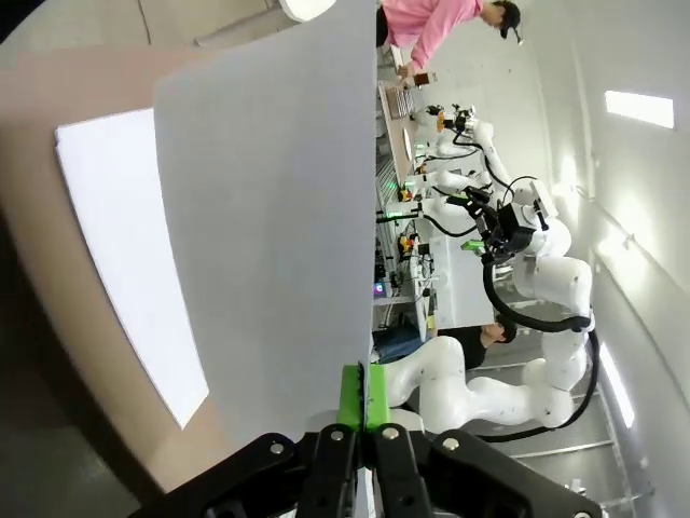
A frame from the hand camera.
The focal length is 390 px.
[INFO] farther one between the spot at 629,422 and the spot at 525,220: the spot at 629,422
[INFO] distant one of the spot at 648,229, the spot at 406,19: the spot at 648,229
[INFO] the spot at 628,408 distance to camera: 2.8 m
